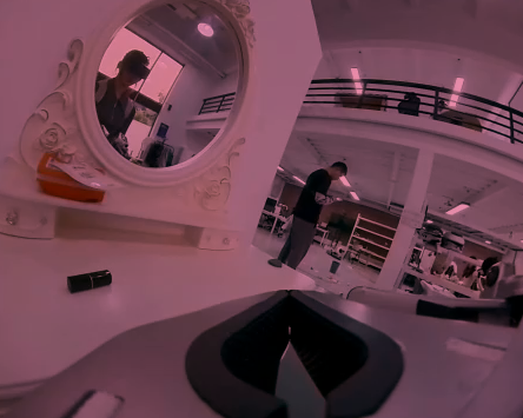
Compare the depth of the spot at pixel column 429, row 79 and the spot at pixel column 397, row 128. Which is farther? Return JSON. {"result": "spot at pixel column 429, row 79"}
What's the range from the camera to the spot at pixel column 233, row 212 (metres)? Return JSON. {"result_m": 0.77}
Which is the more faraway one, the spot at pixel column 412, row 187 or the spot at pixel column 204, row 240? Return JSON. {"result": "spot at pixel column 412, row 187"}
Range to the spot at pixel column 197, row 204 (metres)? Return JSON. {"result_m": 0.63}
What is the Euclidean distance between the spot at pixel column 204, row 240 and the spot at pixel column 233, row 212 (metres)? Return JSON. {"result_m": 0.23}
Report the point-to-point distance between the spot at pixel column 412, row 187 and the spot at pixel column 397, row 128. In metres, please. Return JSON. {"result_m": 0.87}
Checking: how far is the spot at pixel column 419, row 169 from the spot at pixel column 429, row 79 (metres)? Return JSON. {"result_m": 3.37}
